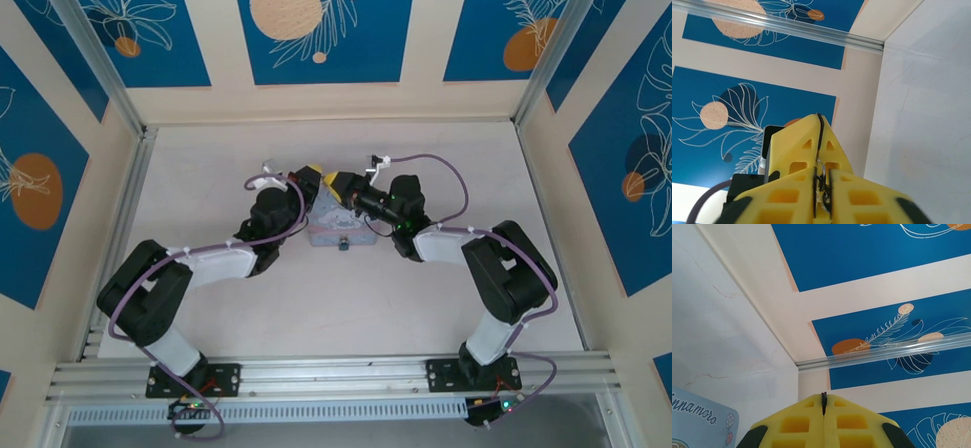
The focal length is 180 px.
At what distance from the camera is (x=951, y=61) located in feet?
1.032

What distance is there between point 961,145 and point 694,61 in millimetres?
833

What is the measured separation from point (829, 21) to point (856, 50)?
0.159 m

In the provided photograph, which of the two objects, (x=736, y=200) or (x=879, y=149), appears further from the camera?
(x=879, y=149)

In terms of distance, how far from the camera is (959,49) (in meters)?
0.302

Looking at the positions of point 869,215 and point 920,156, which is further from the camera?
point 920,156

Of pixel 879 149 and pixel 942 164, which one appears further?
pixel 879 149

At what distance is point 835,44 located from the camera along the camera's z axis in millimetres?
734

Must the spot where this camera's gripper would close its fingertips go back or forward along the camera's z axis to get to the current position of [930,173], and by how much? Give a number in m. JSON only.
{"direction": "forward", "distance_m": 0.218}

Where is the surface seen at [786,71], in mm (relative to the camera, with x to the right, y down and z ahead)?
(-130, -155, 707)

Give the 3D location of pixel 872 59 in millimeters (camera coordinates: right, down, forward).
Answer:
(213, -213, 741)

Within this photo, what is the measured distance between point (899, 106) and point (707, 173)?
673 mm

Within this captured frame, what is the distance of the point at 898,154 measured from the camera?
0.425 metres

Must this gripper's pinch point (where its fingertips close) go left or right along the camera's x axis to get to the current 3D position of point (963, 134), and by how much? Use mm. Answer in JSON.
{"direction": "right", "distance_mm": 205}

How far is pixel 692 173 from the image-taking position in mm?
645

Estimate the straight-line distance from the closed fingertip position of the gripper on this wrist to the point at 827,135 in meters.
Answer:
0.022

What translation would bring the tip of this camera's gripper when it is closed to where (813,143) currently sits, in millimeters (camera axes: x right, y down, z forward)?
(-5, -17, 4)

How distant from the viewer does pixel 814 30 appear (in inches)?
27.92

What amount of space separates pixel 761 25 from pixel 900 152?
2.172 feet

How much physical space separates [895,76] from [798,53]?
1.240ft

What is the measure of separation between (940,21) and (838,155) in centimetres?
40.6

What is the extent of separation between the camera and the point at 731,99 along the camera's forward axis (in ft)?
2.228

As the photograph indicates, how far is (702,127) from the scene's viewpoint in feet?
2.171

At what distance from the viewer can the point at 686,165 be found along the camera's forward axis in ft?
2.121

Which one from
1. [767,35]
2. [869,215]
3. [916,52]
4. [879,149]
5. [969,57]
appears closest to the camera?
[869,215]

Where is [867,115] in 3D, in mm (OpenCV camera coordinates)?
(185, 12, 717)

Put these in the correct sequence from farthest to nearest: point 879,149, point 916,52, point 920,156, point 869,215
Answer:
point 879,149
point 916,52
point 920,156
point 869,215
